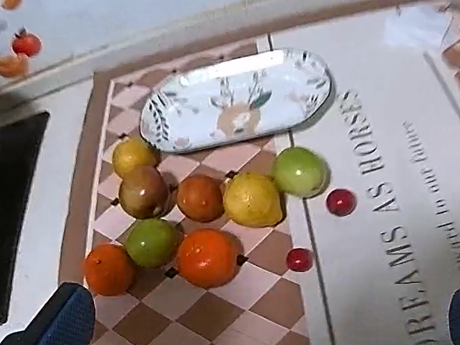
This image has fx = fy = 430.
With only a small cloth at hand, which would be harder to cover completely, the yellow lemon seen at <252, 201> or the plate seen at <264, 94>?
A) the yellow lemon
B) the plate
B
Someone mistakenly called the bigger of these two the smaller one. Which did they call smaller, the yellow lemon or the plate seen at <264, 94>?
A) the yellow lemon
B) the plate
B
